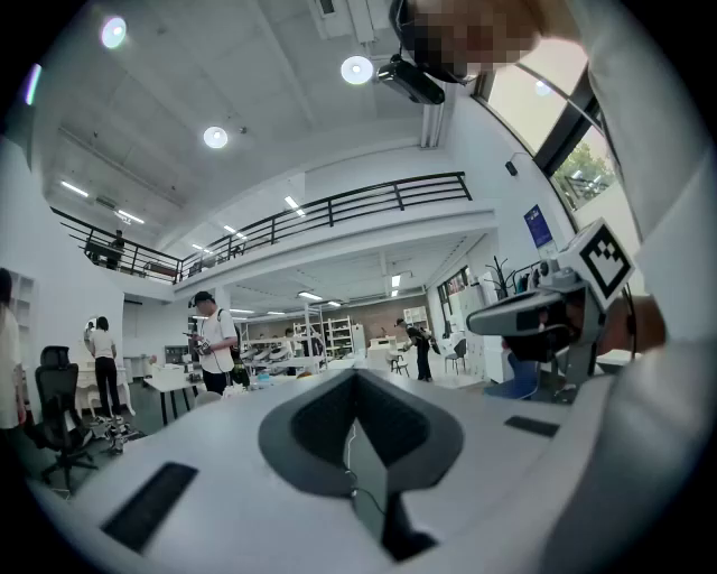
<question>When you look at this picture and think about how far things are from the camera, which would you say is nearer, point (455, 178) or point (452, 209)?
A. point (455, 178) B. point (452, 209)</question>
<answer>B. point (452, 209)</answer>
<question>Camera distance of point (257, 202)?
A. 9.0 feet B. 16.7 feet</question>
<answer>B. 16.7 feet</answer>
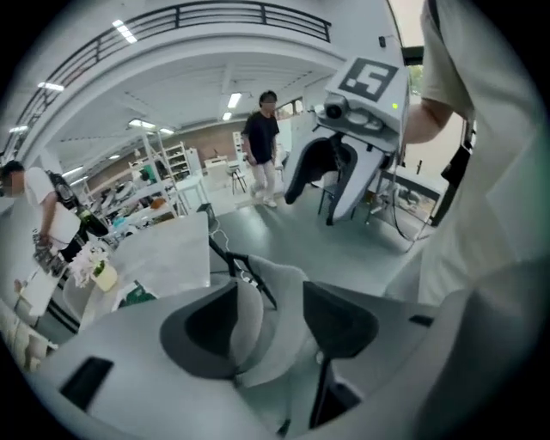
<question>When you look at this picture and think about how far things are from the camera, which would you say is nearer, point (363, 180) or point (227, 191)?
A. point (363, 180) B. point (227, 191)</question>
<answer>A. point (363, 180)</answer>
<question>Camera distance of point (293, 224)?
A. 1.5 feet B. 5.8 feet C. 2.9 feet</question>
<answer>B. 5.8 feet</answer>
